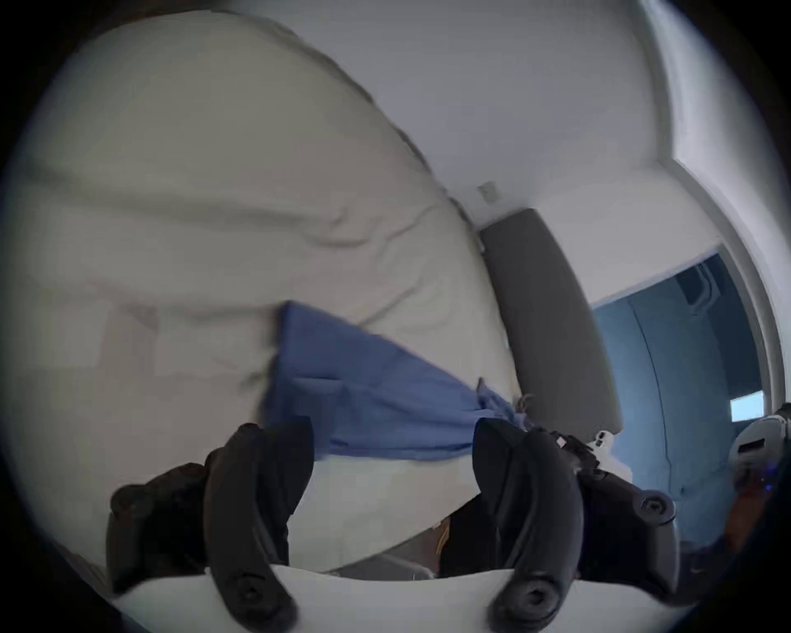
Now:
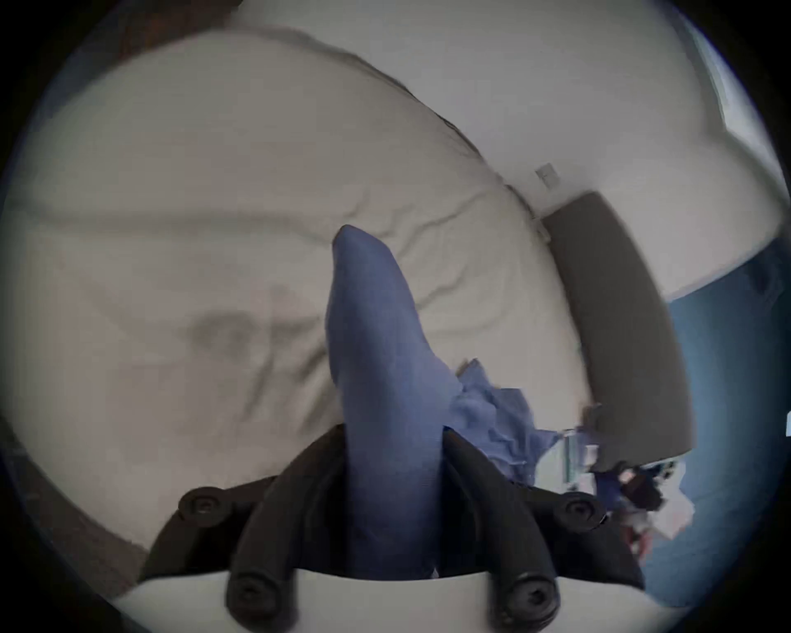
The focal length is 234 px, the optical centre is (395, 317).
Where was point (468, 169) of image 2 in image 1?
[420, 181]
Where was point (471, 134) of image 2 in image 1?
[425, 147]
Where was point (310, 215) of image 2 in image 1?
[306, 216]
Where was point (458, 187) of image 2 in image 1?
[413, 200]
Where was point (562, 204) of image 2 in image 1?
[499, 219]
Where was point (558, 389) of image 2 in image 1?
[495, 382]
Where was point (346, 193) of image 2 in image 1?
[332, 198]
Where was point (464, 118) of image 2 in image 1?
[422, 131]
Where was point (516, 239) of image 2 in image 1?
[457, 250]
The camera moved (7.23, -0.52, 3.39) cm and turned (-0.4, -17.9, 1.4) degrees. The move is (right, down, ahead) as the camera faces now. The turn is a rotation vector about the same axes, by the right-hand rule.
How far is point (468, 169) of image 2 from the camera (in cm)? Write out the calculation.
Match in image 1: (420, 181)
Lens distortion: too large to triangulate
Estimated depth: about 75.5 cm
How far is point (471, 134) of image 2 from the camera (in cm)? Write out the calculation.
Match in image 1: (425, 147)
Lens distortion: too large to triangulate
Estimated depth: about 95.7 cm
